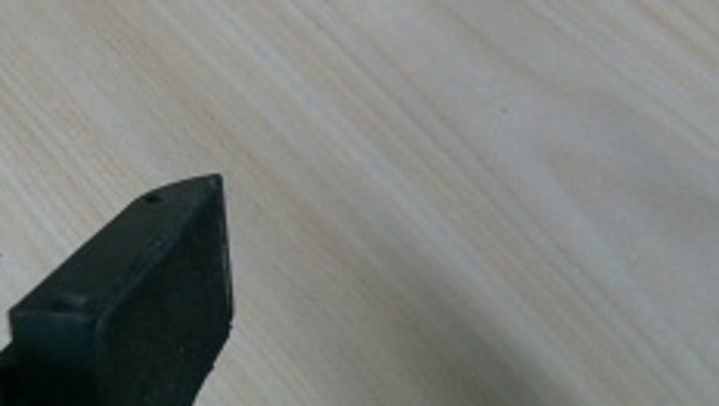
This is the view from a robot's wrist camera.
please estimate depth for the spot at (602, 364)
Give it in centimeters. Format: JSON
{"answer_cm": 15.6}

Need to know the nearer one: the spot at (168, 277) or the spot at (652, 357). Format: JSON
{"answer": "spot at (168, 277)"}

distance from the spot at (605, 243) to the spot at (472, 190)? Give it in centimeters. Format: JSON
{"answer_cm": 3.5}

